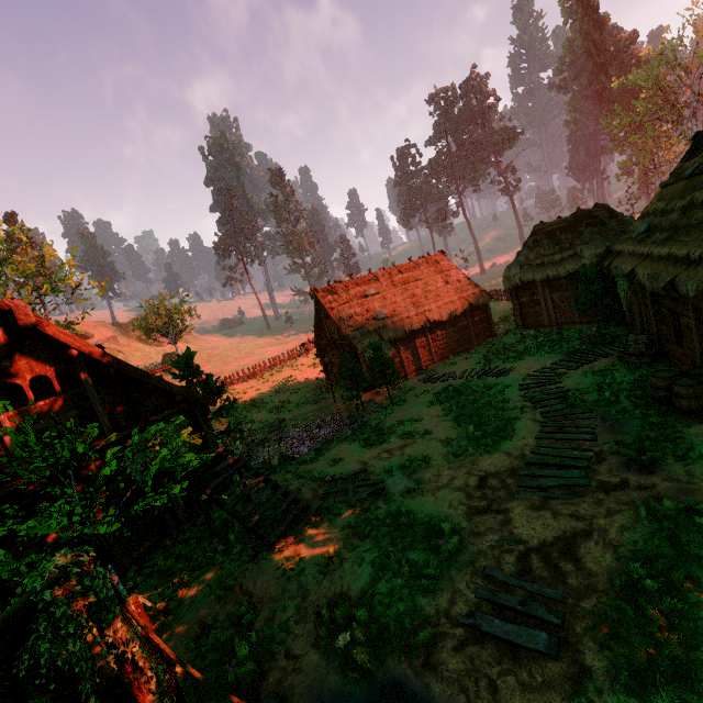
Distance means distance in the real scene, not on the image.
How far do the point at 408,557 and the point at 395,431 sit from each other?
7.91 meters

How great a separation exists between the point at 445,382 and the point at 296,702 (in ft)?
53.9

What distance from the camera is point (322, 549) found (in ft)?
27.9

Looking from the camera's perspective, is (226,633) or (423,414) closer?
(226,633)

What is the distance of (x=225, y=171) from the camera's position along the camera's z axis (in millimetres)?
78375

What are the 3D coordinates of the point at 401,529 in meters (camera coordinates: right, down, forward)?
(1.18, 4.22, 8.30)

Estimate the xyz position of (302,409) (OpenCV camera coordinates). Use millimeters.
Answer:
(-3524, 4158, 25344)

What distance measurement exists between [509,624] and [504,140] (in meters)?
74.6

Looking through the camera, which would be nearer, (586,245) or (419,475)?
(419,475)

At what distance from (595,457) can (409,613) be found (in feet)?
20.7

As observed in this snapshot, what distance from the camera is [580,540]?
6469 millimetres

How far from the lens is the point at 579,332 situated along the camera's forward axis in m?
19.5

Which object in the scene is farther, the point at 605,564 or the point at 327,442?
the point at 327,442

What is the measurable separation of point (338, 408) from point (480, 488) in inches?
580

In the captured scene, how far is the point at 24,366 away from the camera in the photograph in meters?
9.34

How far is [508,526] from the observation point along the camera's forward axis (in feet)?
24.5

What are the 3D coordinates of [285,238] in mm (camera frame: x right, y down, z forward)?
(-13849, -23463, 73250)

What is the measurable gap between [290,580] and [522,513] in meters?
5.33

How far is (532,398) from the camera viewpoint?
1345 centimetres

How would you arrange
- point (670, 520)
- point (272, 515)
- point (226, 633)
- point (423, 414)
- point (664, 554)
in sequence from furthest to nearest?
1. point (423, 414)
2. point (272, 515)
3. point (226, 633)
4. point (670, 520)
5. point (664, 554)

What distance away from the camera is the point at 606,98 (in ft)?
202

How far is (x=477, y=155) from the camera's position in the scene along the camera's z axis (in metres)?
66.2

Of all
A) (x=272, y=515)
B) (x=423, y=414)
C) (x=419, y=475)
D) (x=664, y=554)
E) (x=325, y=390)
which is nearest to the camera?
(x=664, y=554)
